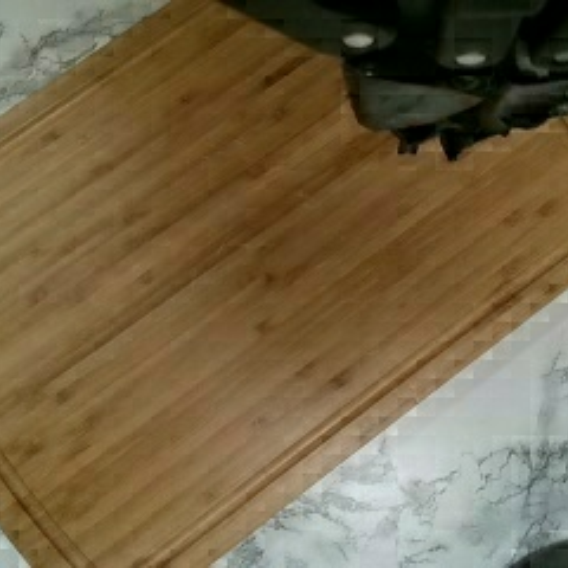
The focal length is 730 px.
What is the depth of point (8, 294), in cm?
43.5
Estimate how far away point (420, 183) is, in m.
0.44
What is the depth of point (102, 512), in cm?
40.7
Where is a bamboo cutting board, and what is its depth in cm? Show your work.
Location: (242, 308)
Endpoints: (106, 47), (374, 435)
Apparent size = √((374 - 106)² + (435 - 47)²) = 472 px
Actual size ≈ 29.3 cm
Distance from the camera = focal length × actual size / apparent size = 730 × 29.3 / 472 = 45.3 cm
